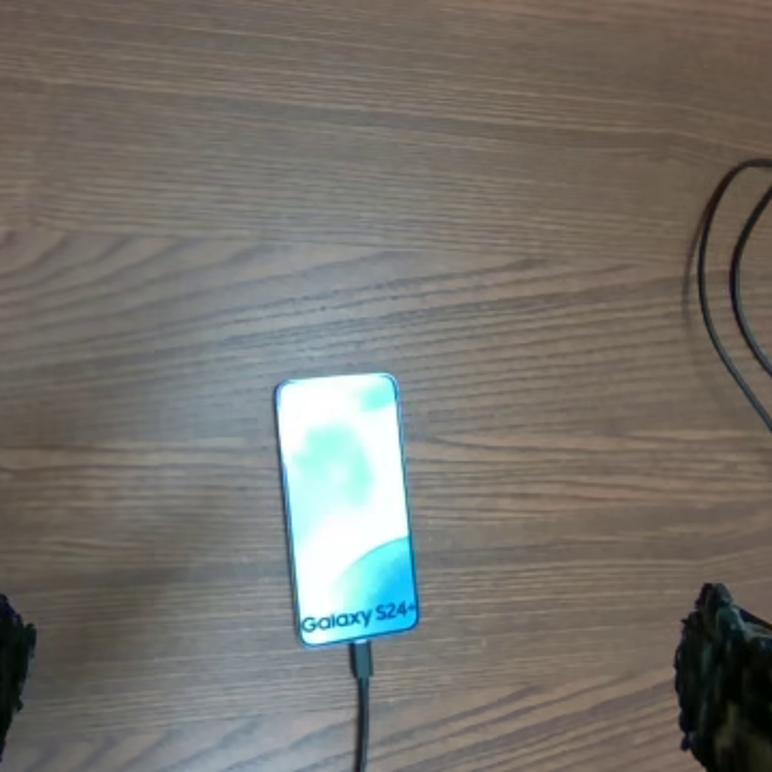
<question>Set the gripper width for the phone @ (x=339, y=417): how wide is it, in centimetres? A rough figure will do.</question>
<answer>7 cm</answer>
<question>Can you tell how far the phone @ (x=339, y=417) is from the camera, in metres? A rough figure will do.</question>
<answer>I'd estimate 0.42 m.</answer>
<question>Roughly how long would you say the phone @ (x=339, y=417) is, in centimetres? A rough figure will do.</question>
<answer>16 cm or so.</answer>
